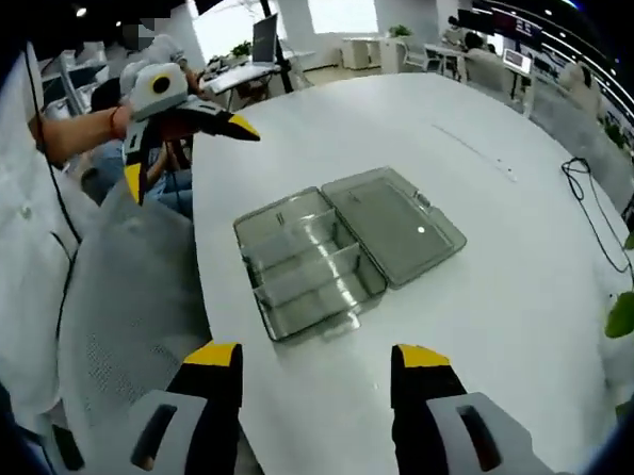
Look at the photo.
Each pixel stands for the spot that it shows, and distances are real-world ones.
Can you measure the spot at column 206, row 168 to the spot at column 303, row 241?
Just about 34.4 centimetres.
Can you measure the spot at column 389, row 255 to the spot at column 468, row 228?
Just about 14.3 centimetres.
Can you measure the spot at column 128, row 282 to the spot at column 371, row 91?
Just about 81.4 centimetres.
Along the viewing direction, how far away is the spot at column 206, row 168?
Maybe 45.6 centimetres.
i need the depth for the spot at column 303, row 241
That's 26.9 centimetres.
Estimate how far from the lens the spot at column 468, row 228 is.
I'd say 26.5 centimetres.
